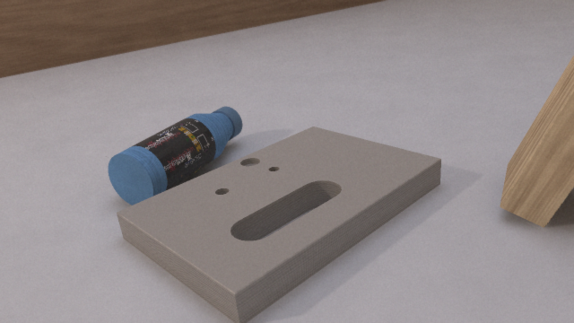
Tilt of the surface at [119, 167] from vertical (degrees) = 0
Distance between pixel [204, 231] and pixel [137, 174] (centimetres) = 9
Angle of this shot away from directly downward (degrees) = 66
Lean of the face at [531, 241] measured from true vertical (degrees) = 90
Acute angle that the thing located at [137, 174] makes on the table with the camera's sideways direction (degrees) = 63
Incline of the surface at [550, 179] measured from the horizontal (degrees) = 90
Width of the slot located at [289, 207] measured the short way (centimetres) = 3
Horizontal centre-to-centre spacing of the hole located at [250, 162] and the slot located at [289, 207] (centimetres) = 8
